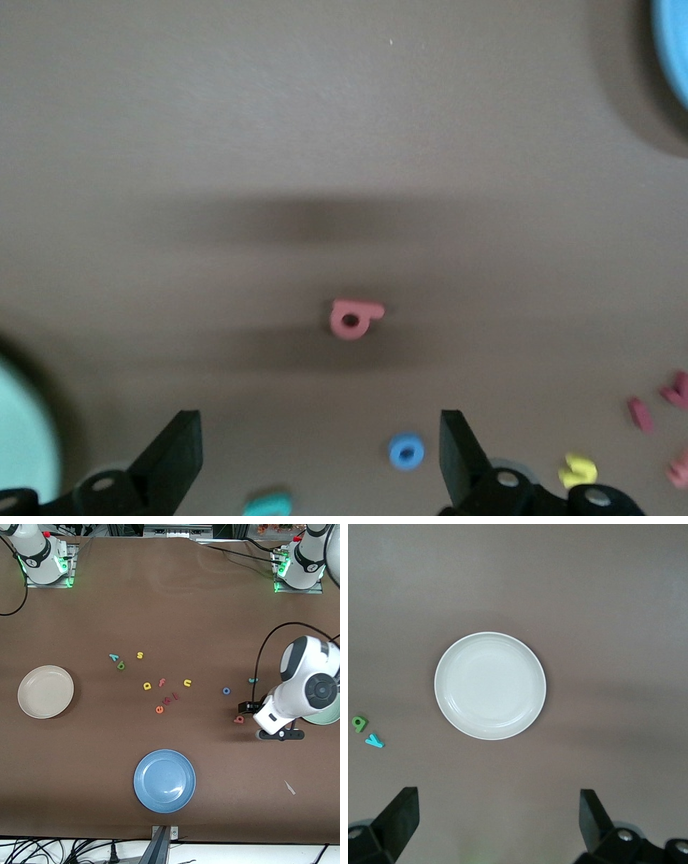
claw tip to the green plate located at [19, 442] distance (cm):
23
